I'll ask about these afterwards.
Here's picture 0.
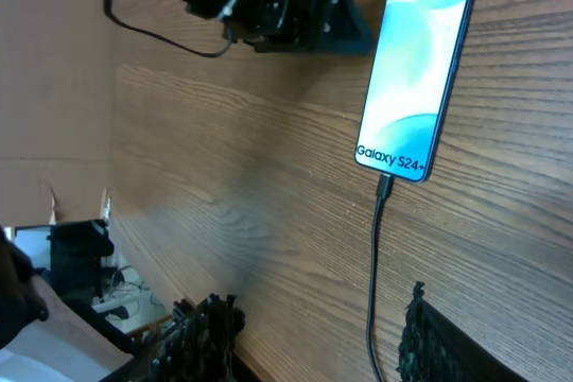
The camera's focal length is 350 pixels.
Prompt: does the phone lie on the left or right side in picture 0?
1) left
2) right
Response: 2

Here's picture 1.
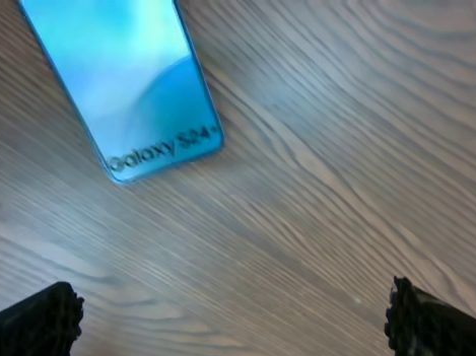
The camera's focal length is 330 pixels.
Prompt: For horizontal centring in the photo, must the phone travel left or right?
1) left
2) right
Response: 2

